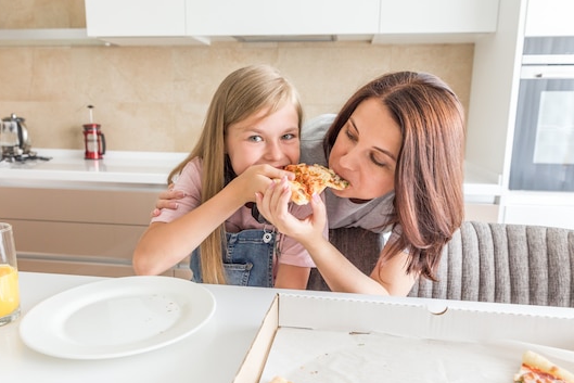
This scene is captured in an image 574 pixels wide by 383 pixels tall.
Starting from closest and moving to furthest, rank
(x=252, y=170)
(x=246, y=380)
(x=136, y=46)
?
(x=246, y=380)
(x=252, y=170)
(x=136, y=46)

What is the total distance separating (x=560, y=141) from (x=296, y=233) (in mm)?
1488

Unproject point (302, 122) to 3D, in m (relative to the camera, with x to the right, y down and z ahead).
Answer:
(0.04, -0.19, 1.18)

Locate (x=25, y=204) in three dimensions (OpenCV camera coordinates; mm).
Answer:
(-1331, 67, 2179)

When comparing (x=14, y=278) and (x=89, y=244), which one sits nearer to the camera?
(x=14, y=278)

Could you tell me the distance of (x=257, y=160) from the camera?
1051 mm

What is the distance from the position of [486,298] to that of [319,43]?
171 centimetres

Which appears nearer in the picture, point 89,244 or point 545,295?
point 545,295

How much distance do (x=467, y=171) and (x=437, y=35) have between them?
676 millimetres

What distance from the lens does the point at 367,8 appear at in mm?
1978

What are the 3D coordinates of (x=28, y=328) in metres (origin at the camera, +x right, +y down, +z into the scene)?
(-0.37, 0.20, 0.61)

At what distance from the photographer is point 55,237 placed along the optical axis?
2206 mm

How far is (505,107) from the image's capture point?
74.6 inches

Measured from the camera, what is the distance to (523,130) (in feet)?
6.08

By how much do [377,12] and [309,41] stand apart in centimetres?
51

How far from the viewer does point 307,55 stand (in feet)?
8.04

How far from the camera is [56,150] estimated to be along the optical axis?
270cm

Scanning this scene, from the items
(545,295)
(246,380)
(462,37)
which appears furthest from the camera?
(462,37)

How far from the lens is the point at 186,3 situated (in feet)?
6.77

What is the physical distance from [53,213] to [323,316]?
1.91 m

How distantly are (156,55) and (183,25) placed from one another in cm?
53

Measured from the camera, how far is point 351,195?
100 centimetres

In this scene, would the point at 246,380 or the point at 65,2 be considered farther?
the point at 65,2
